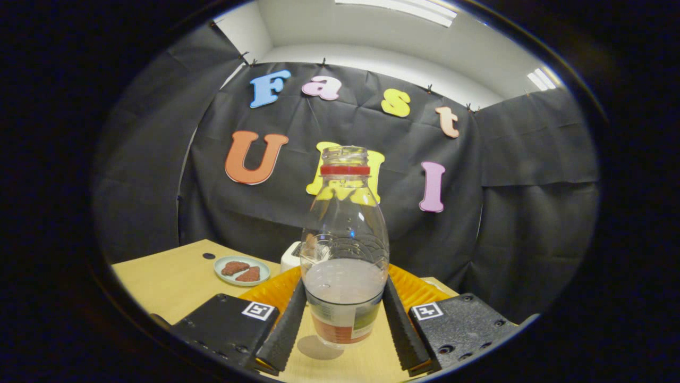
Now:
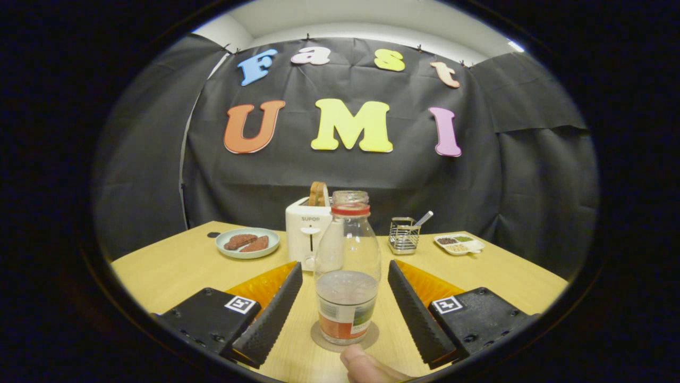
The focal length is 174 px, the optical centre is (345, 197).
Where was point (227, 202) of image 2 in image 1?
[222, 229]
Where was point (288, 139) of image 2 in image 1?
[286, 178]
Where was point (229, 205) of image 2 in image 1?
[224, 232]
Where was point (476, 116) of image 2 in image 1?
[466, 169]
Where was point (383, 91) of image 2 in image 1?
[383, 139]
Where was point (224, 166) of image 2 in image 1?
[223, 192]
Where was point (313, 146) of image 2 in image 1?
[308, 190]
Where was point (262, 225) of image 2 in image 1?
[255, 255]
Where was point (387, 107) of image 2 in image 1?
[382, 158]
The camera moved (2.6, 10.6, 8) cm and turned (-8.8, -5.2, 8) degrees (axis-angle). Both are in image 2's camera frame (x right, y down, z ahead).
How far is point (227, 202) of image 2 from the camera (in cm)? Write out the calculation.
Match in image 1: (222, 229)
Lens distortion: too large to triangulate
Depth ≈ 69.2 cm
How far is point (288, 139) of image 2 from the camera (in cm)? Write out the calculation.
Match in image 1: (286, 178)
Lens distortion: too large to triangulate
Depth ≈ 68.3 cm
